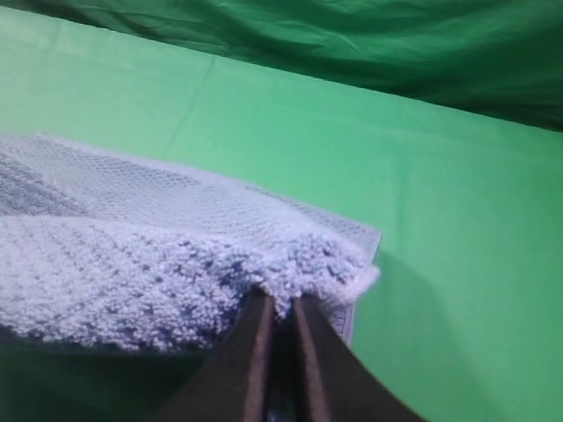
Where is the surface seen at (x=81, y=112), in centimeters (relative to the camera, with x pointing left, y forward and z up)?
(23.8, 52.4, 10.5)

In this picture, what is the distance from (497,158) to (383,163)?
4.76 inches

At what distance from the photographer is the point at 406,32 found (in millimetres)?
480

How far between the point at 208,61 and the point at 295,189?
0.721 ft

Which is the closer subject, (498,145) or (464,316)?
(464,316)

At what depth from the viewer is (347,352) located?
88 millimetres

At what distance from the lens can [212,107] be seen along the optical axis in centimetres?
52.0

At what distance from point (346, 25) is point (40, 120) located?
0.38 meters

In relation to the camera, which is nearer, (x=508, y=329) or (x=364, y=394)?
(x=364, y=394)

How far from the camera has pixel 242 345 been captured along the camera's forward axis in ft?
0.29

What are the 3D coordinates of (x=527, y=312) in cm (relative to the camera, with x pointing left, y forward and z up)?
(-22.1, 39.2, -10.0)

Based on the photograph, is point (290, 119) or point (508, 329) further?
point (290, 119)

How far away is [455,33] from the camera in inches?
18.05

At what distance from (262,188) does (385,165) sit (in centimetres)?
13.8

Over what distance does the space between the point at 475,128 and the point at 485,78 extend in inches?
2.34

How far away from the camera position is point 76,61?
56.5 cm

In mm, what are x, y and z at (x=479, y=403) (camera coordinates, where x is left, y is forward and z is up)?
(-163, 359, -166)

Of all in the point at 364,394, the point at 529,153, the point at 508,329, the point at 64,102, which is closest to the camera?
the point at 364,394

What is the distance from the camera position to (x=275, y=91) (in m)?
0.53

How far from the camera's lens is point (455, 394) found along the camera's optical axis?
0.36 m

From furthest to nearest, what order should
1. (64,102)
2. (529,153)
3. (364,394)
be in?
(64,102), (529,153), (364,394)

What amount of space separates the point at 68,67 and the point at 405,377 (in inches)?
20.89

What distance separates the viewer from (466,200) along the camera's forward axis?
447 mm
